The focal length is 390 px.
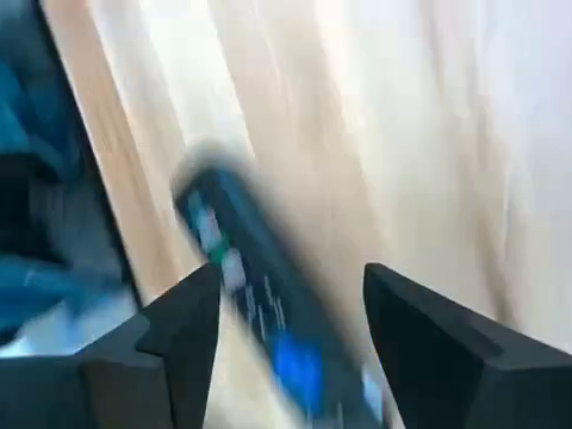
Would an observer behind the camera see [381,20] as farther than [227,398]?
No

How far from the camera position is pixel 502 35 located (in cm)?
10.5

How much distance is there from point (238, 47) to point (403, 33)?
69 mm

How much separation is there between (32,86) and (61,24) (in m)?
0.055

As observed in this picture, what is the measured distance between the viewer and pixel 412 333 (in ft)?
0.263

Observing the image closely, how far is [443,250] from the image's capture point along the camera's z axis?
131mm

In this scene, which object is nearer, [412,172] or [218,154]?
[412,172]

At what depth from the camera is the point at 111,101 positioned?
22.8 cm

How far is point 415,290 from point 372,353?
0.084 m

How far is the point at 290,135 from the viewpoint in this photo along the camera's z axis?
156 millimetres

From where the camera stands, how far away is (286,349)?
0.172 metres

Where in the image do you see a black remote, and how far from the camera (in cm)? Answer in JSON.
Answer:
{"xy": [259, 303], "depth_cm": 17.6}

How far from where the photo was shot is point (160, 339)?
0.208 ft

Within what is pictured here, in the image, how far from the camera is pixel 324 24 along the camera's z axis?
0.134 metres

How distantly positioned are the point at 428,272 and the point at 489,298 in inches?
0.78

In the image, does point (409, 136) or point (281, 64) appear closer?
point (409, 136)

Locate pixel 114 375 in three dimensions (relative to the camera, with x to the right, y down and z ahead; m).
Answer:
(-0.020, 0.019, 0.044)

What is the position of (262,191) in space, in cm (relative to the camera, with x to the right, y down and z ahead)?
(-1.1, -1.0, 17.3)
